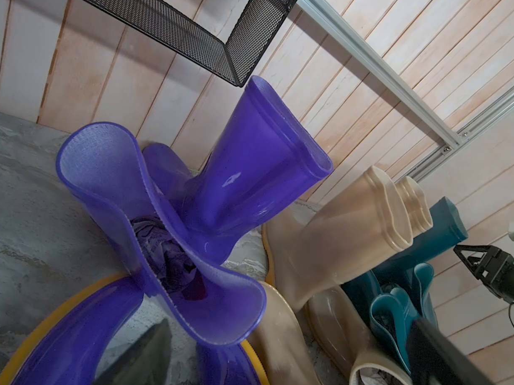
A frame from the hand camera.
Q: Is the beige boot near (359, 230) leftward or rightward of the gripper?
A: right
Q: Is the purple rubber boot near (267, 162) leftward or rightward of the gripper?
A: left
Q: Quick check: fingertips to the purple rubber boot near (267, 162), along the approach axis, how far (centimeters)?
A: 25.9 centimeters
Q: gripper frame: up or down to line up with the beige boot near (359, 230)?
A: down
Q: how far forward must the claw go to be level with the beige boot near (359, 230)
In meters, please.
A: 0.253 meters
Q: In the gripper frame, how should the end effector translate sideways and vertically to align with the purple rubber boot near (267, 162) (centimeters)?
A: left by 2.8 centimeters, down by 6.1 centimeters
